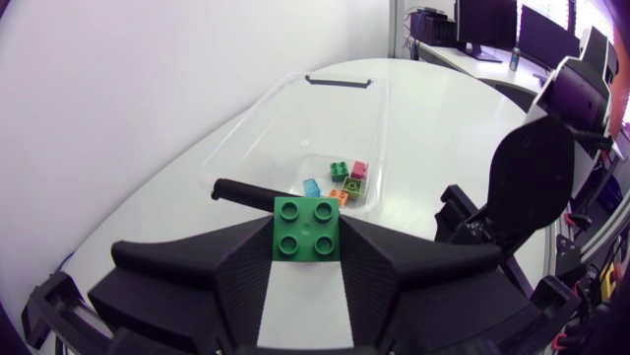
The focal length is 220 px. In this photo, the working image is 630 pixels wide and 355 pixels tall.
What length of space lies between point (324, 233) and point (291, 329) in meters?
0.240

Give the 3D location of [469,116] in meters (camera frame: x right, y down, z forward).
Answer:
(0.502, -0.135, 0.544)

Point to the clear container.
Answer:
(296, 109)

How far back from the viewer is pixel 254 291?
68mm

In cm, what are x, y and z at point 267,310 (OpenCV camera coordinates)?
(-5.4, 21.0, 26.0)

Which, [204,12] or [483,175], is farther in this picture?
[204,12]

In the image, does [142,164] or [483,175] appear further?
[142,164]

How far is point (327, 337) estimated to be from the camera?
8.84 inches

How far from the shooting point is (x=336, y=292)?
27.3cm

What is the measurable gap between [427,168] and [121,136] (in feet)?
2.309

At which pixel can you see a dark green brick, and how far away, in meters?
(307, 227), 0.099 meters

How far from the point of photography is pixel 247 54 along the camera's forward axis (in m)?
0.613

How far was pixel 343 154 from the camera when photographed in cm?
47.7

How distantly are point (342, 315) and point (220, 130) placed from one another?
1.824 feet

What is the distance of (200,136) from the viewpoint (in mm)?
600

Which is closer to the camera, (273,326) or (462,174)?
(273,326)

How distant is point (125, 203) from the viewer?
0.433 meters

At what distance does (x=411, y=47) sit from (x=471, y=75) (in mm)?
615

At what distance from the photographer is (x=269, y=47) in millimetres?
666
